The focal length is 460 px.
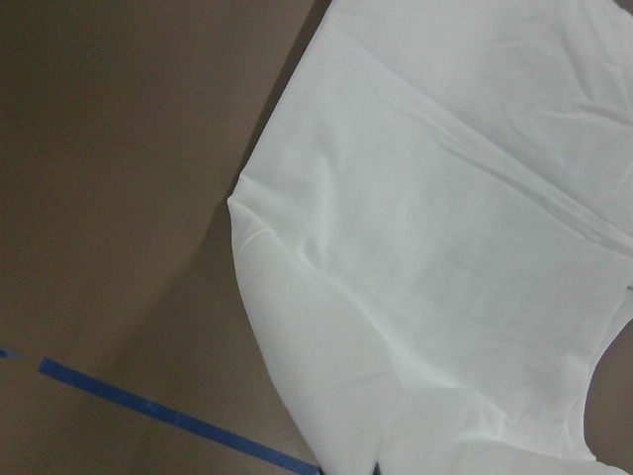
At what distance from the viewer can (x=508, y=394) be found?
0.37 metres

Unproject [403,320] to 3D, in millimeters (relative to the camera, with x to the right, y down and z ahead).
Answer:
(64, 60, 345)

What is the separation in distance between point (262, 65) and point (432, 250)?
18.0 centimetres

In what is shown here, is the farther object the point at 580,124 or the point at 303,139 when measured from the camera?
the point at 580,124

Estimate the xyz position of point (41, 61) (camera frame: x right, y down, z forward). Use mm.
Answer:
(-171, -110, 283)

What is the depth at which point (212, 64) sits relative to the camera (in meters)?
0.30

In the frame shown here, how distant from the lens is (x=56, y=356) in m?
0.30

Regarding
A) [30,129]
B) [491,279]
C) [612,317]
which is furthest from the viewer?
[612,317]

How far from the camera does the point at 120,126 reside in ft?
0.97

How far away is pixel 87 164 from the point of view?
0.29 meters

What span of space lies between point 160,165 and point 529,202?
27.6 cm

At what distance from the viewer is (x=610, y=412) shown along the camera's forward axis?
39.9 cm

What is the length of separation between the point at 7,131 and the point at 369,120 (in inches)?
9.22

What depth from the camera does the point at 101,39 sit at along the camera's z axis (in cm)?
28.9

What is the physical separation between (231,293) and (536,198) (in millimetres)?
246

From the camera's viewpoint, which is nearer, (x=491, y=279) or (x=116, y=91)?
(x=116, y=91)

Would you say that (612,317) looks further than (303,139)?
Yes

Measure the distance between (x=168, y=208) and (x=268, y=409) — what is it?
0.528 ft

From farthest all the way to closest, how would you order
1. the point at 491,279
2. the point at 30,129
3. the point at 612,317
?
the point at 612,317, the point at 491,279, the point at 30,129

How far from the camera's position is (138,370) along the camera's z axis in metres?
0.31

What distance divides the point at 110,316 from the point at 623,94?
1.390 ft

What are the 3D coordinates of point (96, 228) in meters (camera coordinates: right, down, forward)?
(-0.144, -0.008, 0.300)

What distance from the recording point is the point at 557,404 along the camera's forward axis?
381 mm
